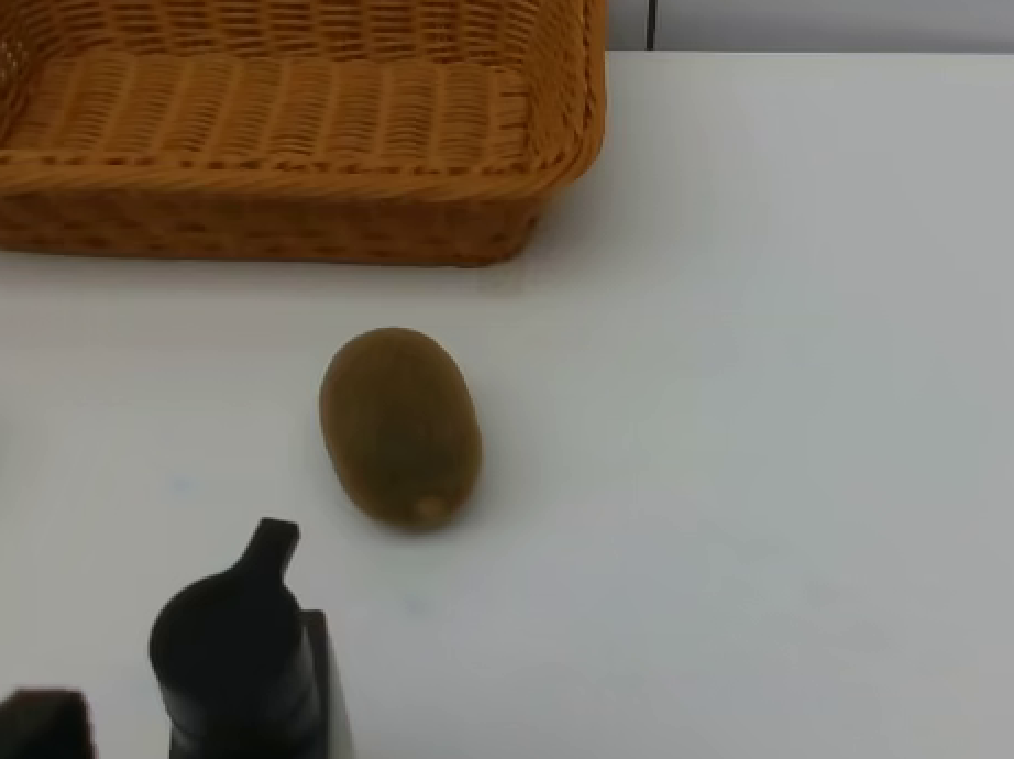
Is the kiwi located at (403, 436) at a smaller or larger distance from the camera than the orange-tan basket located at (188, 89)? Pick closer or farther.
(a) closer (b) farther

(a)

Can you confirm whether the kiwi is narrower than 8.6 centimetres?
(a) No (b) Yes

(b)

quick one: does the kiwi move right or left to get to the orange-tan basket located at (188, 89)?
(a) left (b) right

(a)

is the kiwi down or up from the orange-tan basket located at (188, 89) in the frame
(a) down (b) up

(a)

